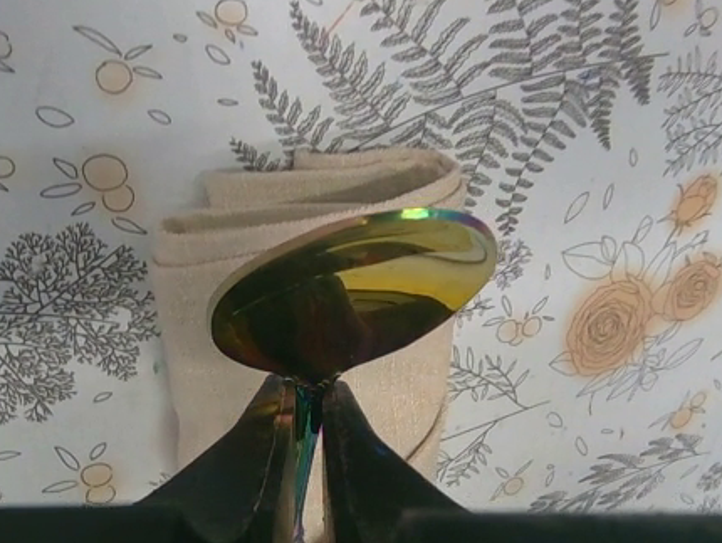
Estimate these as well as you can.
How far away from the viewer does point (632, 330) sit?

~27.1 cm

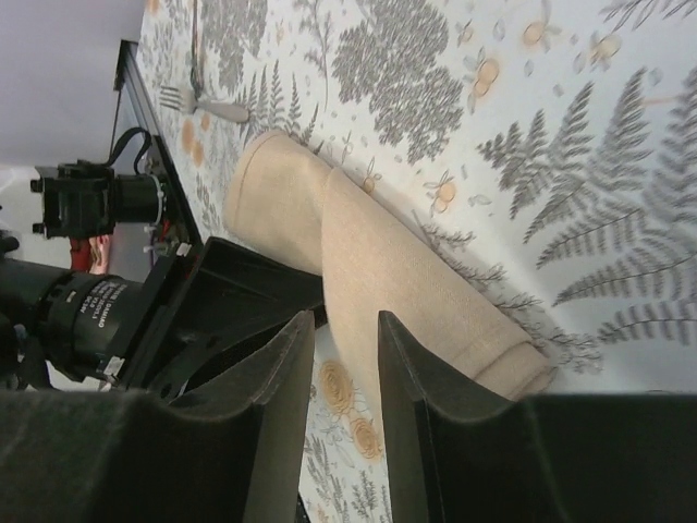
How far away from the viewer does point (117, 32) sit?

~66.2 cm

